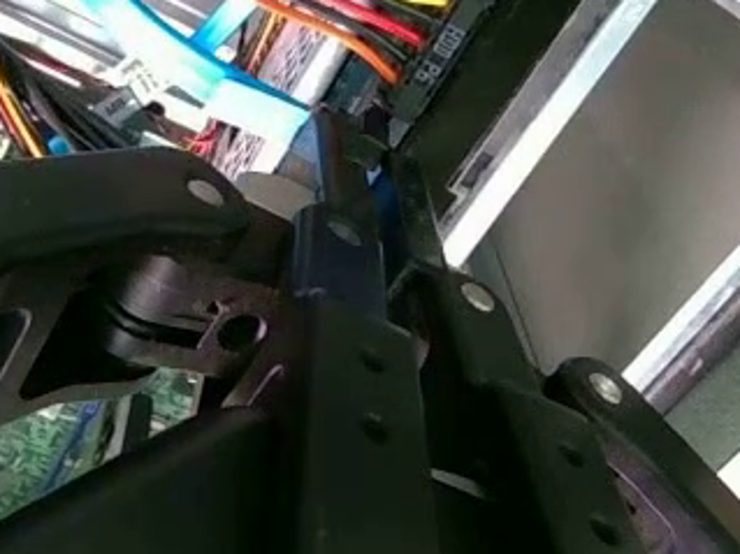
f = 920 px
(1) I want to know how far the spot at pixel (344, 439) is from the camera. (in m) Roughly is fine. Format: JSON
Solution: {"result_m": 0.08}
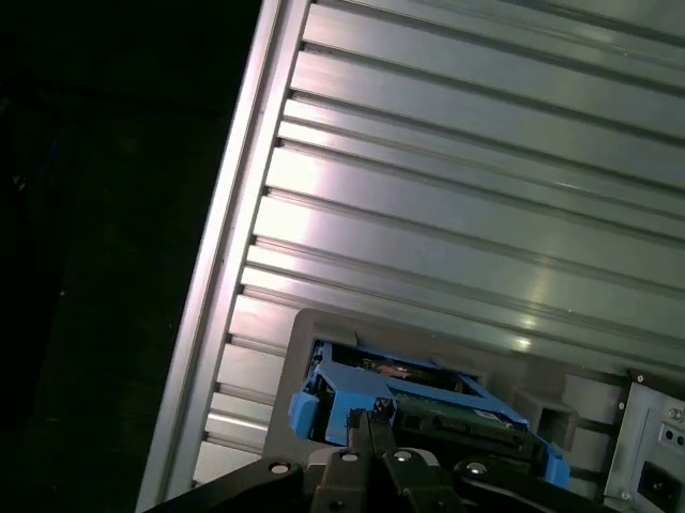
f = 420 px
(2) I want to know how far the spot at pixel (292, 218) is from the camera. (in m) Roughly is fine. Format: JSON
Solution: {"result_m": 0.33}
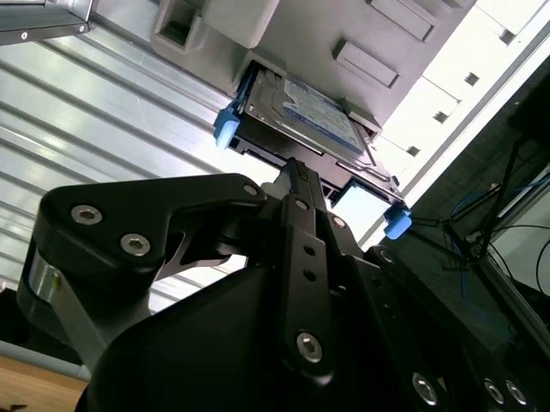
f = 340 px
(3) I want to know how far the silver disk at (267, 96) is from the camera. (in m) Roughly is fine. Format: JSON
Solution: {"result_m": 0.20}
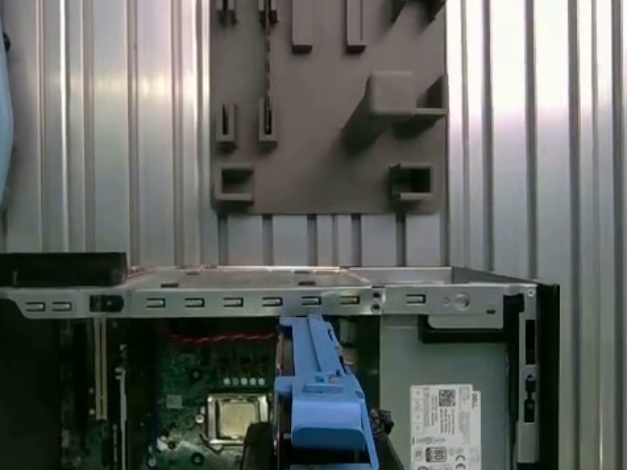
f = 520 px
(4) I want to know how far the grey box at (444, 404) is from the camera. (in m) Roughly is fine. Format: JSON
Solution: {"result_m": 0.31}
